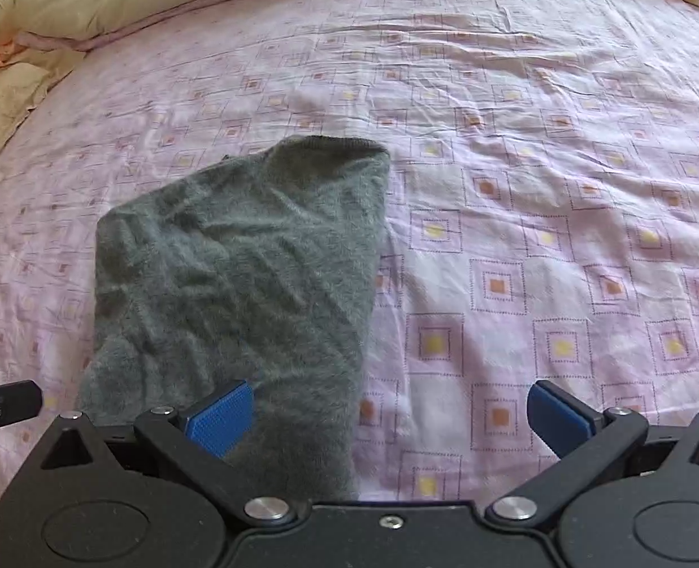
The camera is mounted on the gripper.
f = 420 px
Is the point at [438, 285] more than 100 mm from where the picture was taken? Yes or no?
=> yes
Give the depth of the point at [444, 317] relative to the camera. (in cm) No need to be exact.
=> 26 cm
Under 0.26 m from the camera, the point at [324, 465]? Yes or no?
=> yes
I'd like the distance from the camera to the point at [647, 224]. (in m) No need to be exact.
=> 0.26 m
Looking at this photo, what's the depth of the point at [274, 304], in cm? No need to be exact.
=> 24 cm
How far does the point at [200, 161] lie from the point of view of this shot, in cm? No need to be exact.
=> 39 cm
